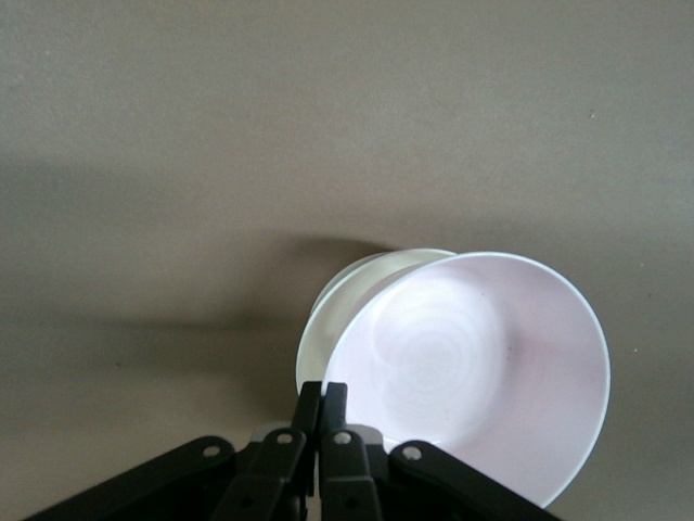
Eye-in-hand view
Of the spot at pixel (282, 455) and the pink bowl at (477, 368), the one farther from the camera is the pink bowl at (477, 368).
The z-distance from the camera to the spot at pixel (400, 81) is 22.2 cm.
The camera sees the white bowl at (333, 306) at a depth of 20.7 cm.
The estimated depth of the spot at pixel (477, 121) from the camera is 23.4 cm.
